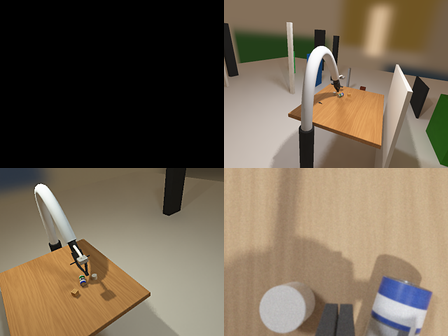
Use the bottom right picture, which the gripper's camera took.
[request] distance camera the cylinder located at (287,306)
[reply] 14.7 centimetres
[request] Camera-to-battery located at (393,331) range?
[reply] 13.0 centimetres
[request] Estimate depth: the spot at (302,265).
[reply] 17.3 centimetres
[request] Checking: how far is the spot at (274,300) from my camera right now?
[reply] 14.9 centimetres
[request] Estimate how far from the lens the spot at (361,215) is.
[reply] 16.8 centimetres
[request] Estimate how far from the lens the spot at (294,285) is.
[reply] 15.6 centimetres
